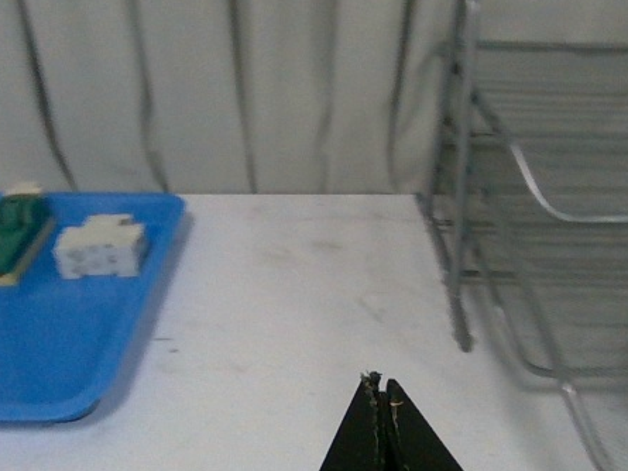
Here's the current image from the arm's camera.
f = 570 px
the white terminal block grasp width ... 0.09m
